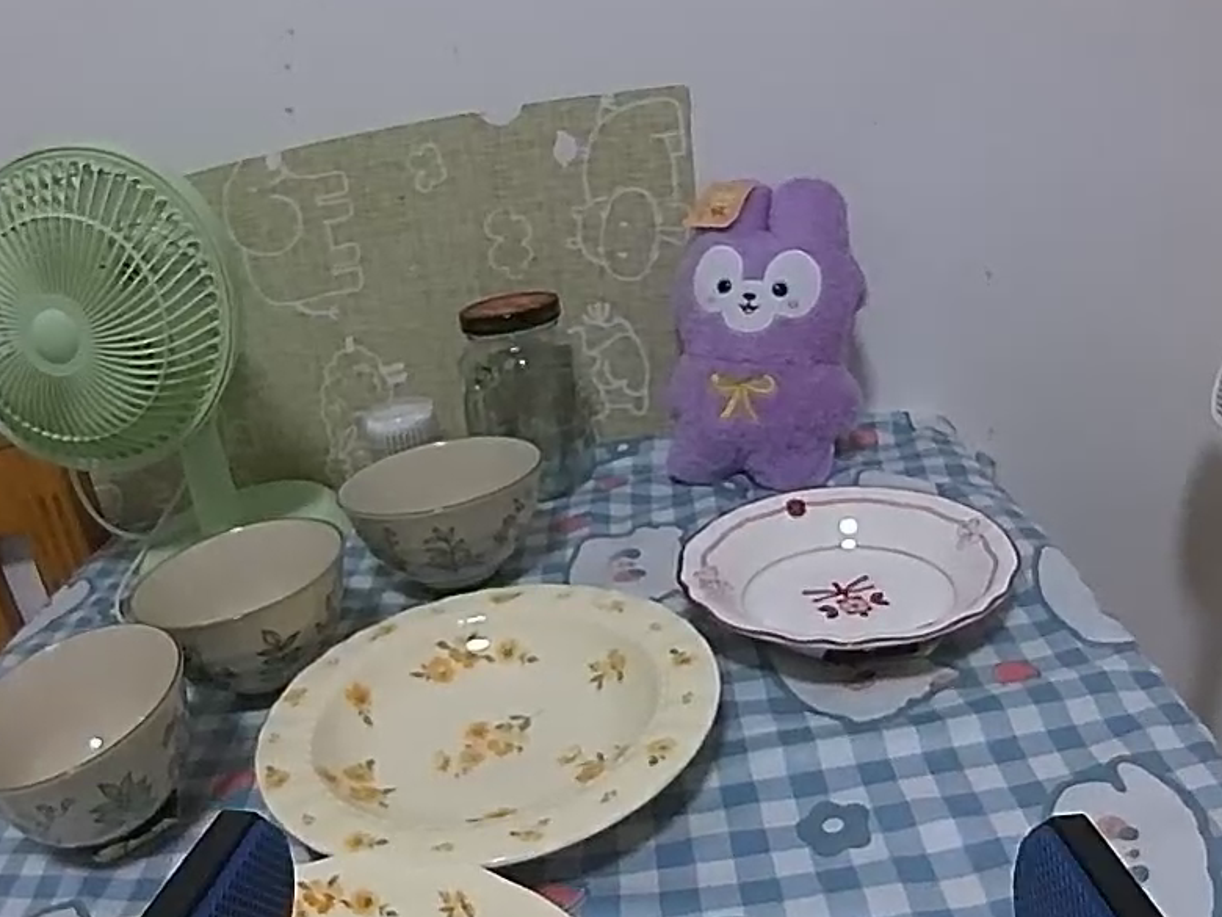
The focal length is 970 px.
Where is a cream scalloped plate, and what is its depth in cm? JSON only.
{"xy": [506, 723], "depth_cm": 44.4}
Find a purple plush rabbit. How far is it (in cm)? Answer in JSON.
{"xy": [768, 290], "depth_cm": 63.4}
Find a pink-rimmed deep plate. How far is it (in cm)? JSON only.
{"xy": [829, 566], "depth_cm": 54.1}
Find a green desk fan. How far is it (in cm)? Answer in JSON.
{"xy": [80, 276], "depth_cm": 47.1}
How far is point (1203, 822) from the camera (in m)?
0.324
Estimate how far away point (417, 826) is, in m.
0.346
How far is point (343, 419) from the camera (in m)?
0.756
